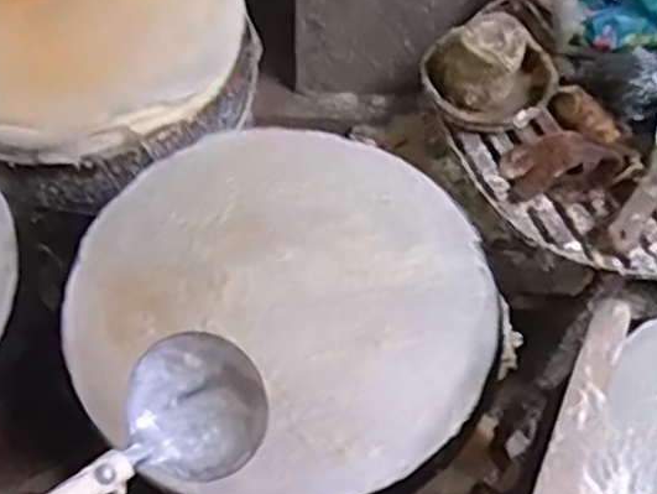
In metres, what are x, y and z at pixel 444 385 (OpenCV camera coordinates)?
(0.096, 0.117, 0.647)

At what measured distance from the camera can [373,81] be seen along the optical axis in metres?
1.753

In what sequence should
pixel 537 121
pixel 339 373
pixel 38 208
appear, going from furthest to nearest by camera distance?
pixel 38 208 > pixel 537 121 > pixel 339 373

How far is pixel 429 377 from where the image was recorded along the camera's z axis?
64.9 cm

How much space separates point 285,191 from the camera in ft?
2.420

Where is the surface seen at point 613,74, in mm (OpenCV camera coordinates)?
(291, -173, 861)

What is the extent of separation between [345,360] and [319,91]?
1.198 m

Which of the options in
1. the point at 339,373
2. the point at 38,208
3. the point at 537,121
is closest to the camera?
the point at 339,373

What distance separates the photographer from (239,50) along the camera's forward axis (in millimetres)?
980

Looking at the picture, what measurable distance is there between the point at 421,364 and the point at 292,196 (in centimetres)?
20.1

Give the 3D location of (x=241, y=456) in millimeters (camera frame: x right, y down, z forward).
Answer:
(-56, 135, 481)

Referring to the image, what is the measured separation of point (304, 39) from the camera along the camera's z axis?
5.473 feet

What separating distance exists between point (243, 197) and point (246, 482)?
27.1 centimetres

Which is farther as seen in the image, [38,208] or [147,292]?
[38,208]

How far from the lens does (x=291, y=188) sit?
740 millimetres

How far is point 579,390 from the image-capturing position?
0.602 meters

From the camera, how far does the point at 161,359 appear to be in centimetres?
50.0

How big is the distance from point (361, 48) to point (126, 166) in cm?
90.5

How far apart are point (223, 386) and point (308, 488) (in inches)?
5.88

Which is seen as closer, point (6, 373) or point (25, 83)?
point (6, 373)

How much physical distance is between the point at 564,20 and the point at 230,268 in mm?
473

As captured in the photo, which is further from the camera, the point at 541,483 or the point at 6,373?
the point at 6,373

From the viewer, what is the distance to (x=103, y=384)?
0.654 metres
